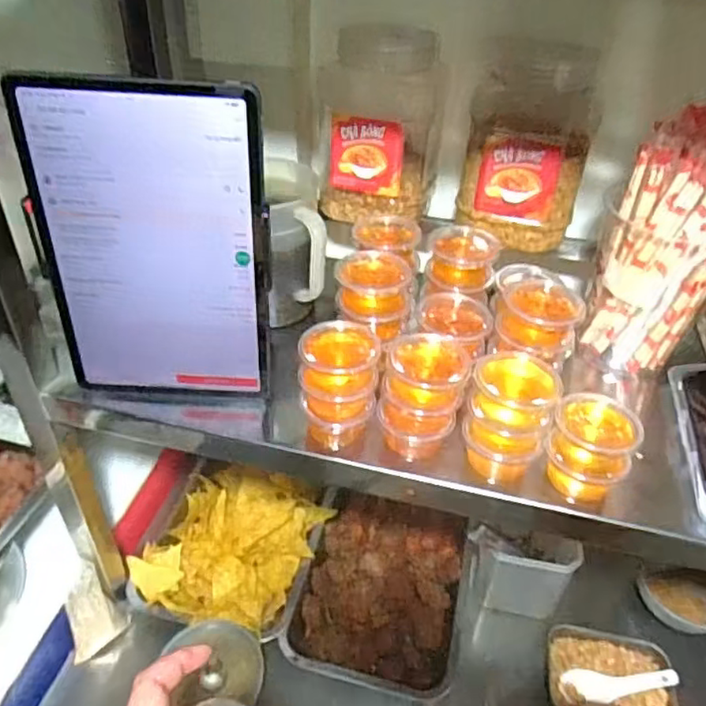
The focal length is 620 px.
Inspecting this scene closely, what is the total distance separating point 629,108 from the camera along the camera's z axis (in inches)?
23.84

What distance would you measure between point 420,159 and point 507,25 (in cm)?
15.5

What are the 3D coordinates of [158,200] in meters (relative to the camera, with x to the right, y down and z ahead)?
(-0.139, -0.108, 0.441)

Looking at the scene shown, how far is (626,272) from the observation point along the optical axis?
52.0 centimetres

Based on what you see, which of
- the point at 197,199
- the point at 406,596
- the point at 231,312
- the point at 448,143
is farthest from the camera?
the point at 406,596

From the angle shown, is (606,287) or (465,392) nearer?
(465,392)

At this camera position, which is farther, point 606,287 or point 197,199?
point 606,287

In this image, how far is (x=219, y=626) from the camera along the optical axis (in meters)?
0.706

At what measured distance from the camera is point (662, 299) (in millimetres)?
524

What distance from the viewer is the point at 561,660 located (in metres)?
0.716

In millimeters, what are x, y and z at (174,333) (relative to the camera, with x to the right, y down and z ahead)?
(-146, -16, 506)

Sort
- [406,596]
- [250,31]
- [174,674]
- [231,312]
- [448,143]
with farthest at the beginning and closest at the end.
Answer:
[406,596]
[448,143]
[250,31]
[231,312]
[174,674]

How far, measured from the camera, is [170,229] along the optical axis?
454mm

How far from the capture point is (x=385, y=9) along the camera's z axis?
630 mm

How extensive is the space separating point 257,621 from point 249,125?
58.1 centimetres

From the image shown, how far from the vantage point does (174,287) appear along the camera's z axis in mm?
482

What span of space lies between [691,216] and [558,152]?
13.4cm

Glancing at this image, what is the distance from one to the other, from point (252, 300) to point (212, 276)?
0.115ft

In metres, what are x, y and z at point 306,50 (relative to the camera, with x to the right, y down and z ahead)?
(-0.048, -0.311, 0.638)

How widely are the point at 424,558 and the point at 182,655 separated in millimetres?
450

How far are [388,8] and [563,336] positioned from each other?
0.391 m

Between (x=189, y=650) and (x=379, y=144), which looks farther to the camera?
(x=379, y=144)

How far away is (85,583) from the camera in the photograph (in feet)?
2.305
